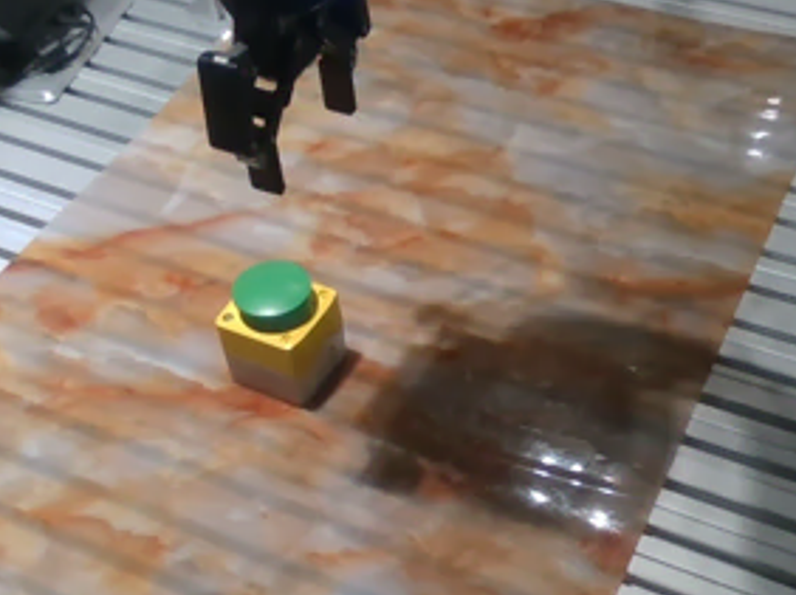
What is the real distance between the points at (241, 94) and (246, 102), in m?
0.008
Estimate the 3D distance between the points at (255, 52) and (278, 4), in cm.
3.2
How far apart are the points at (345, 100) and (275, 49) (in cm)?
10.7
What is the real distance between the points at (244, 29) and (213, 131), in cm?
5.9
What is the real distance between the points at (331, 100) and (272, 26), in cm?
12.1
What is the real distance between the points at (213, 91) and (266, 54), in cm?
3.7
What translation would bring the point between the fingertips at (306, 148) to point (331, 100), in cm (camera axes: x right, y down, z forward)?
1.4, -3.6, 2.1
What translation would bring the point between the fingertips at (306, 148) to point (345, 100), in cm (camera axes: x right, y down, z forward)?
2.3, -3.4, 1.6
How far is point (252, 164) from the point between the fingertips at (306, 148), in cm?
6.1
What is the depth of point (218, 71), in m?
0.71
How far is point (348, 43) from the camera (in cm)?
80.2
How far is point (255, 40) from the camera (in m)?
0.72
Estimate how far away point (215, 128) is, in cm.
73.8
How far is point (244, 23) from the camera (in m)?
0.72
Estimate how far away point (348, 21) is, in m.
0.82
